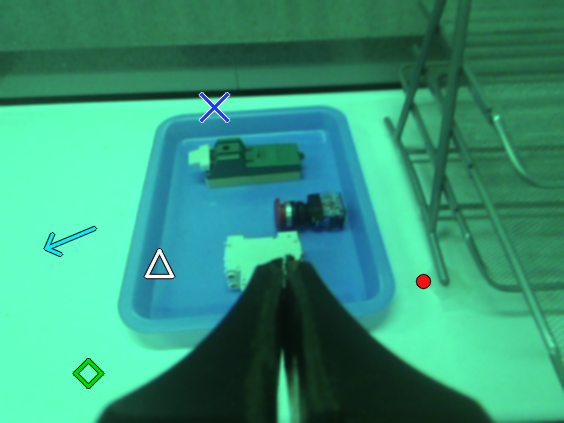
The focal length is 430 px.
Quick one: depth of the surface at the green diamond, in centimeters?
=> 39 centimeters
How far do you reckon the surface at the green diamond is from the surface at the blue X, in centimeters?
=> 41 centimeters
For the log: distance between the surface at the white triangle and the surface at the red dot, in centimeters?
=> 28 centimeters
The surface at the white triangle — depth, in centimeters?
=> 46 centimeters
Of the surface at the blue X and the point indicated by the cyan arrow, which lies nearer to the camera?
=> the point indicated by the cyan arrow
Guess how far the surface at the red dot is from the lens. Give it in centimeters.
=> 44 centimeters
